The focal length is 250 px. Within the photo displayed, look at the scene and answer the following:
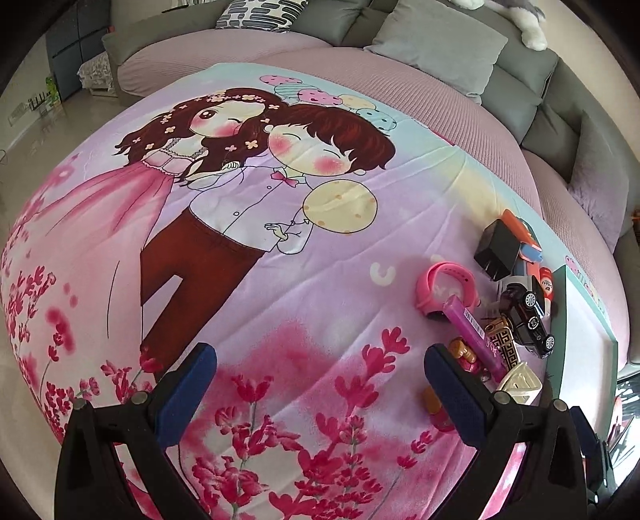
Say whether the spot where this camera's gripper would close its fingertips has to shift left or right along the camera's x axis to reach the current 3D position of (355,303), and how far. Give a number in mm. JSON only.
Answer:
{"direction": "right", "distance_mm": 25}

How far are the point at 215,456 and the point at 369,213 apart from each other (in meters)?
0.22

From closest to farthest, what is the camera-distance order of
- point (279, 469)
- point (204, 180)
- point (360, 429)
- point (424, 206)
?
point (279, 469) < point (360, 429) < point (204, 180) < point (424, 206)

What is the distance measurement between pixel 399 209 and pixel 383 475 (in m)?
0.22

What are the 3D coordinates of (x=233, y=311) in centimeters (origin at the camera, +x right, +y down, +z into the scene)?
(-5.5, 2.3, 15.0)

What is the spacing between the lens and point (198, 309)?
0.480 ft

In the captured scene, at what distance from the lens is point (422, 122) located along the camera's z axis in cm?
33.8

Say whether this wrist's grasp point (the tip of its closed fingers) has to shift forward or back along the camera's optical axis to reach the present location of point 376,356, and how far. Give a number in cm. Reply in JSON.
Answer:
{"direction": "forward", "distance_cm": 2.3}

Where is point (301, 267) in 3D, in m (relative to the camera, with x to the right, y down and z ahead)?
(-0.012, -0.006, 0.172)

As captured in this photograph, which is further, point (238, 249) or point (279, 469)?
point (238, 249)

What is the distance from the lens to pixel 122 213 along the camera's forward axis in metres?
0.16

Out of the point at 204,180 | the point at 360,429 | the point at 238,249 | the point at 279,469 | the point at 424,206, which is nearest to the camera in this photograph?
the point at 279,469

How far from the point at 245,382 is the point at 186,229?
0.393ft

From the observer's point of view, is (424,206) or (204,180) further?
(424,206)

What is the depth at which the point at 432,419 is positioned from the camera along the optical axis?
14.0cm

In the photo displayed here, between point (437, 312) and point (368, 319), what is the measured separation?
0.05 meters

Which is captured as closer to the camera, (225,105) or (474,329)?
(474,329)

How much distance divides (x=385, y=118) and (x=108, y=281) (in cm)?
37.3

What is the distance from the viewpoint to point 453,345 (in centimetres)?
14.6

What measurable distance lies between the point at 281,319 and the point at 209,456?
0.332 feet

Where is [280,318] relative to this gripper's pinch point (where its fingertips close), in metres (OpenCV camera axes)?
(-0.024, -0.007, 0.023)

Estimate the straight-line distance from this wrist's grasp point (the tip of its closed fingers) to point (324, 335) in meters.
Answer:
0.02

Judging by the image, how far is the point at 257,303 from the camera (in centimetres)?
15.5

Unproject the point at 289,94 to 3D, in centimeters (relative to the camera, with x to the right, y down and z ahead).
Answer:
(-4.1, -24.8, 26.9)

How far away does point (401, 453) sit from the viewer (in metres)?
0.12

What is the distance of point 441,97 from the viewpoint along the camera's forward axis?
0.42 metres

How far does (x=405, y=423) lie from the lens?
13.6cm
